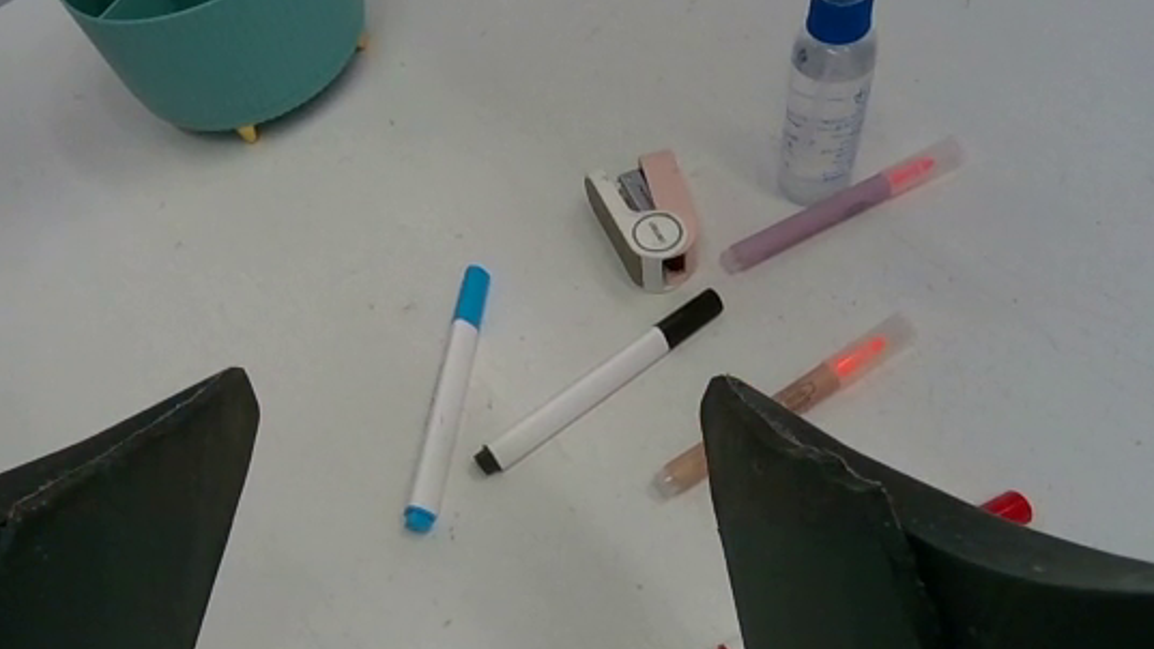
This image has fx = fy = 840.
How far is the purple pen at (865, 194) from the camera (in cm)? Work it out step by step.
Actual span ≈ 12.2 cm
Endpoints: (723, 265), (960, 148)
Apparent span = sqrt((960 - 723)^2 + (265 - 148)^2) = 264 px
Distance = focal length * actual span / apparent span = 840 * 12.2 / 264 = 38.8 cm
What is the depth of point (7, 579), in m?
0.077
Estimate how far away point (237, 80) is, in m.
0.439
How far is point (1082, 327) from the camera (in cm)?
32.6
